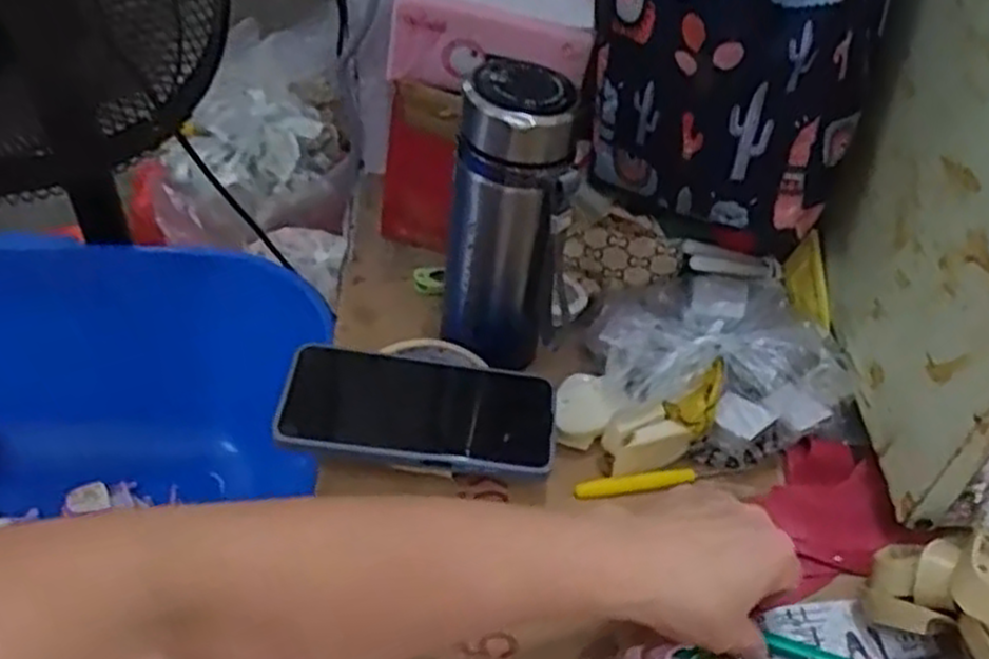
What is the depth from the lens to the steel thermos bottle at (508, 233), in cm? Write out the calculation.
Edges: (522, 60), (488, 366)
True size across the view ≈ 19.3 cm
Apparent size = √((522 − 488)² + (366 − 60)²) = 308 px
Focal length ≈ 840 px
Depth = focal length × true size / apparent size = 840 × 19.3 / 308 = 52.6 cm
